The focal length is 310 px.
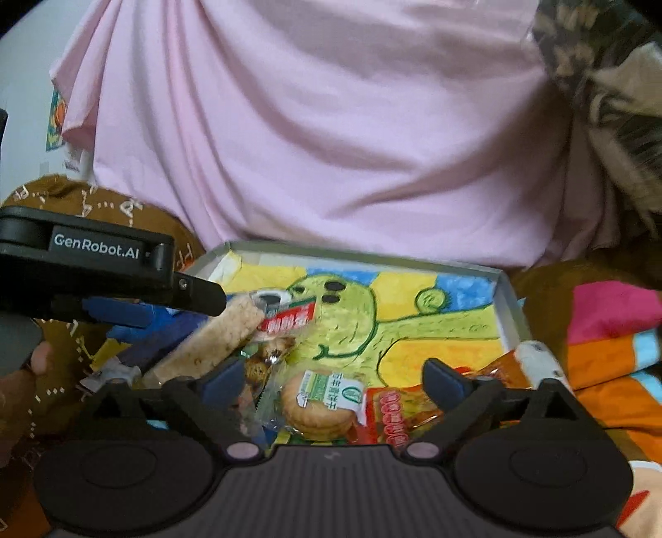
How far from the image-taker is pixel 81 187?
1.011 ft

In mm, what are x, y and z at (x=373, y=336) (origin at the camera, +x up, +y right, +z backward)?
(-44, 37, -278)

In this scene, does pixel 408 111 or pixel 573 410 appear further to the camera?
pixel 408 111

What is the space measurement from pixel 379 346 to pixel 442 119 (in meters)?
0.290

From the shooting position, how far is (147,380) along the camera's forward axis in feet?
0.589

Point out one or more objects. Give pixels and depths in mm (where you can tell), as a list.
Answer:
- red packet (396, 414): 183 mm
- rice bar (215, 339): 223 mm
- wrapped round biscuit (321, 403): 173 mm
- colourful blanket (612, 352)

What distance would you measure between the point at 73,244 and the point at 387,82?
40.2cm

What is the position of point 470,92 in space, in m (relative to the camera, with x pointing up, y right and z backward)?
(0.265, 0.185, -0.323)

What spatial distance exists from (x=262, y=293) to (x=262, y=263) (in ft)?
0.201

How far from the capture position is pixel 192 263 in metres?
0.365

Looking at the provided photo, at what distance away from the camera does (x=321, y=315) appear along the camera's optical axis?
30.7 cm

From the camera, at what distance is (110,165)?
0.374m

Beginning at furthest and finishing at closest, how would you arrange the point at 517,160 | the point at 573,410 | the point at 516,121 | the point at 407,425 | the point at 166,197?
the point at 166,197 > the point at 517,160 > the point at 516,121 > the point at 407,425 > the point at 573,410

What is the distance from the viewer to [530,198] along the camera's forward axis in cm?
34.2

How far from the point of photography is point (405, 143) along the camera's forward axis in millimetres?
335

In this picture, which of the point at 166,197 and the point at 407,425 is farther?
the point at 166,197

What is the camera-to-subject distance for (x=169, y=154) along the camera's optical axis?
0.352m

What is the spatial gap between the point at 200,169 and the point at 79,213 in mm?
179
